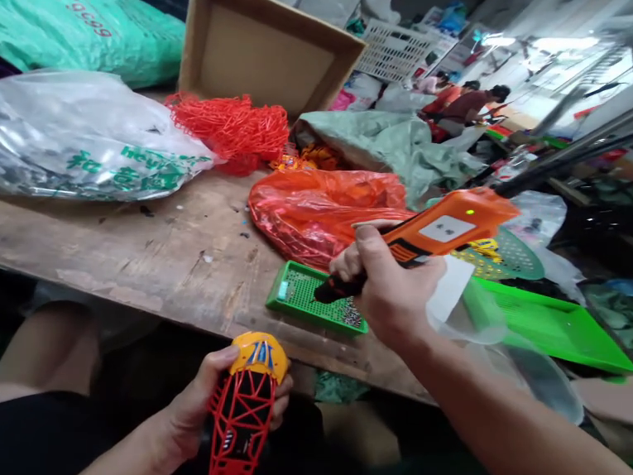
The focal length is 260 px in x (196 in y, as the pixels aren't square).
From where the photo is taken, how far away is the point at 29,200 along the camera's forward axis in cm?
28.4

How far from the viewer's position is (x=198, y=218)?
0.409 metres

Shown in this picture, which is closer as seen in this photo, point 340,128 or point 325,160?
point 340,128

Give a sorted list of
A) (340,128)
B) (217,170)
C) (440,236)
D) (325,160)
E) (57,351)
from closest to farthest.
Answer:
(440,236)
(57,351)
(217,170)
(340,128)
(325,160)

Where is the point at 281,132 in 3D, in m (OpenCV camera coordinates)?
(-0.075, -0.298, 0.536)

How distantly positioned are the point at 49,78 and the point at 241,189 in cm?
34.8

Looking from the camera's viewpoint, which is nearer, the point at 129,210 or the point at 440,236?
the point at 440,236

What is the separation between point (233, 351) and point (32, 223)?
1.066 feet

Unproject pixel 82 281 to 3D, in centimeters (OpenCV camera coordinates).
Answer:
(-26.4, 6.8, 25.8)

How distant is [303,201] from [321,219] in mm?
64

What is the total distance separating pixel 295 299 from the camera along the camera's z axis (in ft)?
1.236

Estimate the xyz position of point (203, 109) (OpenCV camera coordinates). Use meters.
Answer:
(-0.195, -0.299, 0.412)

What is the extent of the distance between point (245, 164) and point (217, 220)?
0.195 metres

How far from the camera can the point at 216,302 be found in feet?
1.074

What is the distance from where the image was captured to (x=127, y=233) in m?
0.326

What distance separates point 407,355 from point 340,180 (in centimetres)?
34.1

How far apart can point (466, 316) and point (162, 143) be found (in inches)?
26.34

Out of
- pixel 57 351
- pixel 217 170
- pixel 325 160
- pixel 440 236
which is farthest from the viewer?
pixel 325 160

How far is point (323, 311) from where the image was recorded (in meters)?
0.383

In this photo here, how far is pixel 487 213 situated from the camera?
18.3 cm

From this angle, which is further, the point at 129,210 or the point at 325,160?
the point at 325,160

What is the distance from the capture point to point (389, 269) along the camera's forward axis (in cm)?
22.0

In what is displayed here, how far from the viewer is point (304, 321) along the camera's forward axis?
0.380 meters
